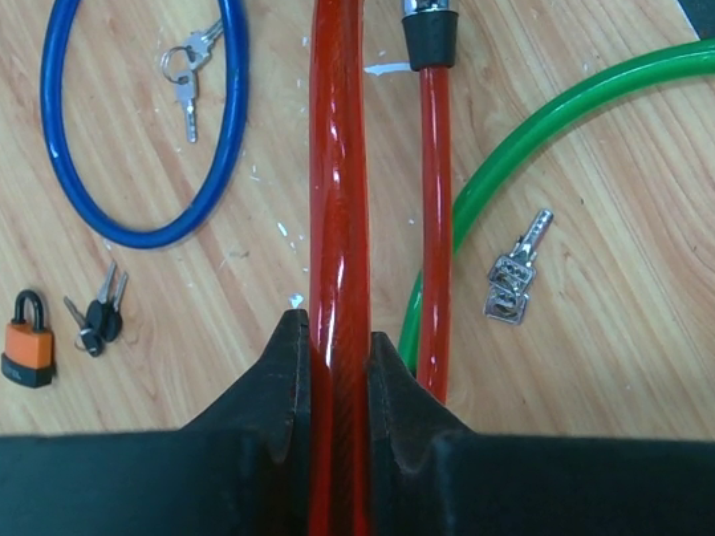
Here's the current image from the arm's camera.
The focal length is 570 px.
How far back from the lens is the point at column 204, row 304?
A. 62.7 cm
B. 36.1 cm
B
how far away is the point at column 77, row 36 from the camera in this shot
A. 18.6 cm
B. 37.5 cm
B
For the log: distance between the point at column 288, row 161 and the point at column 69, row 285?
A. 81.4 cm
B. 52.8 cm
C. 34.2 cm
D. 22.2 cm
D
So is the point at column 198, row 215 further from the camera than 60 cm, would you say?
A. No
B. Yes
A
